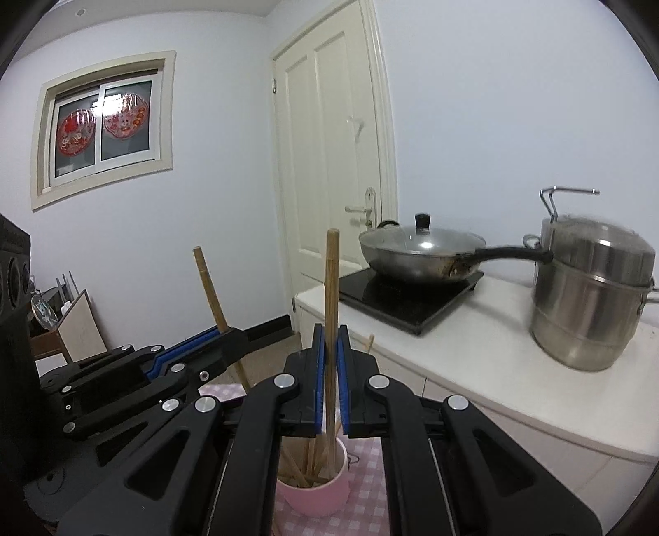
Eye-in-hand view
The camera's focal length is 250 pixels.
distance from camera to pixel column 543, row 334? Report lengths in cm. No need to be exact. approximately 33 centimeters
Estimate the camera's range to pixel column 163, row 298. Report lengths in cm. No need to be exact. approximately 136 centimeters
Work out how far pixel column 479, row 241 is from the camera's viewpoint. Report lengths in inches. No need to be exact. approximately 21 inches
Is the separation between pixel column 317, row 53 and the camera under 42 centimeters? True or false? false
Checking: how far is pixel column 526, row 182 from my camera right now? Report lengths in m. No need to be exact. approximately 0.52 meters
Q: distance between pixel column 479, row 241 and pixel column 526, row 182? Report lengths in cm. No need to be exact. approximately 26 centimeters
